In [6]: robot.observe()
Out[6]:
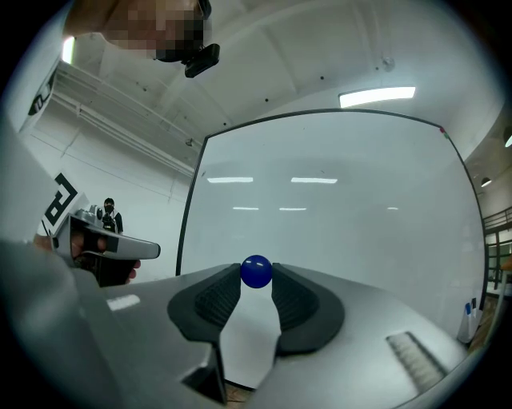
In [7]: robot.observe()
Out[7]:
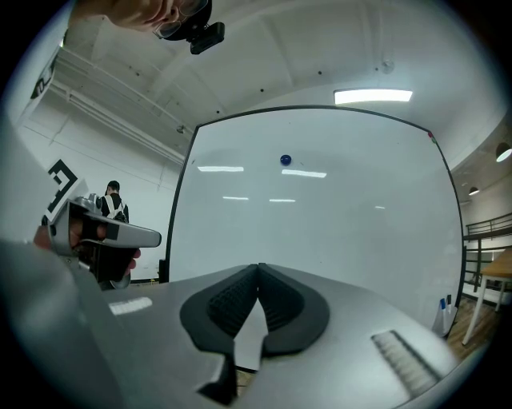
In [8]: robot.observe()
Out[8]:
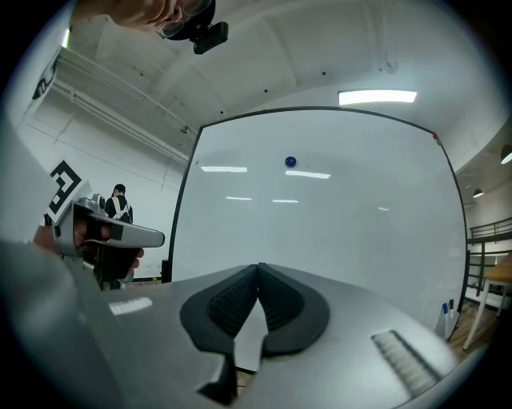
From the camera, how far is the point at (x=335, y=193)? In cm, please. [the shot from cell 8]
About 26.0 centimeters.
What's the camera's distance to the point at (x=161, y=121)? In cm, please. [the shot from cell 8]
172.4 centimeters.
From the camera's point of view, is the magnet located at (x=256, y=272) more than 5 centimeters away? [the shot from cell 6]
yes
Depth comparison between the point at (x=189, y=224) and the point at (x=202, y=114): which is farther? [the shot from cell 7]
The point at (x=202, y=114) is further.
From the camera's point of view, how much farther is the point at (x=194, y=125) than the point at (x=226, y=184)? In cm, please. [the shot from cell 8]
201.8 centimeters.
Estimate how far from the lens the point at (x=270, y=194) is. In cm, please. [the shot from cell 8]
30.1 centimeters from the camera.
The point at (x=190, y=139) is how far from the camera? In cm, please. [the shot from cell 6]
I'd estimate 173.6 centimeters.
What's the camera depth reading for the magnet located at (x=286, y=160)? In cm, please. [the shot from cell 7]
Looks like 30.9 centimeters.
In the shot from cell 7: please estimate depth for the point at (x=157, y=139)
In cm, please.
178.5 centimeters, roughly.
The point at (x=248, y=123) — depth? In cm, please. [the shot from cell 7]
The depth is 38.4 centimeters.
